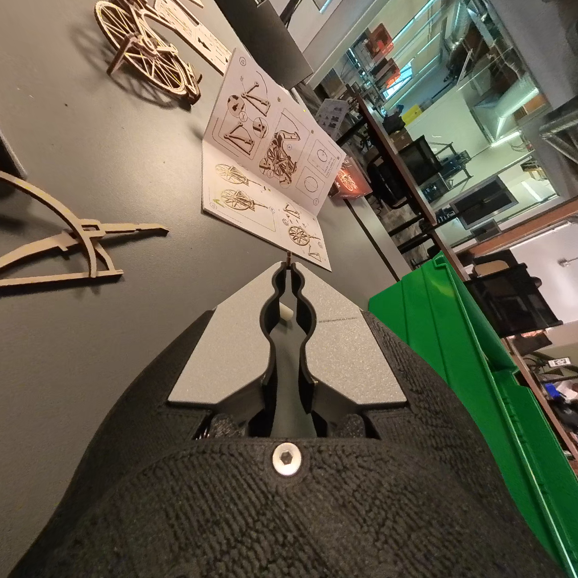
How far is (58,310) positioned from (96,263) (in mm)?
28

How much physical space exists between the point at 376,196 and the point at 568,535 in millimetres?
2972

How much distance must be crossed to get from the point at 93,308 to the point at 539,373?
20.466 ft

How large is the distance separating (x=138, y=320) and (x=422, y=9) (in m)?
7.576

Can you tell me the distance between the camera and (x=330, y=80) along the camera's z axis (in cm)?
486.2

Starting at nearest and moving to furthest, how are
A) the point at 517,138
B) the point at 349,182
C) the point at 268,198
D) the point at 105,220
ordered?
the point at 105,220, the point at 268,198, the point at 349,182, the point at 517,138

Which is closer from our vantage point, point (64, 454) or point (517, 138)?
point (64, 454)

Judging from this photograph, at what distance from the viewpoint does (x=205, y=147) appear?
0.722ft

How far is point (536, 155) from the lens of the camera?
4314mm

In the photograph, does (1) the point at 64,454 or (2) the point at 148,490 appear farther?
(1) the point at 64,454

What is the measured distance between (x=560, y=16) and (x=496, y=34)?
144.1 cm

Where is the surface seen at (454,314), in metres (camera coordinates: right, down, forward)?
(0.136, 0.021, 0.203)

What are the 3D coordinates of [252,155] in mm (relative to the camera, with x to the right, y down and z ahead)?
(-37, -137, 253)

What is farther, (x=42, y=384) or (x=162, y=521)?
(x=42, y=384)

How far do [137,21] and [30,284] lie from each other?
235 millimetres

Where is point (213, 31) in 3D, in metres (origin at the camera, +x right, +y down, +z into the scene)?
(-0.111, -0.380, 0.362)

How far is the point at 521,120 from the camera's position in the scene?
415.2 cm

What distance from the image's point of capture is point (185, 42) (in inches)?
11.17

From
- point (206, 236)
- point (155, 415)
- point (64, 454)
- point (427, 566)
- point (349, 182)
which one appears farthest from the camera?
point (349, 182)

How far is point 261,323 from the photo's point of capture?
0.297ft

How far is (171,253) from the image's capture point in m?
0.148

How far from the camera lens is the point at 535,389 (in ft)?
6.872

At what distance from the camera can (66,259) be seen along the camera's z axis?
0.109m
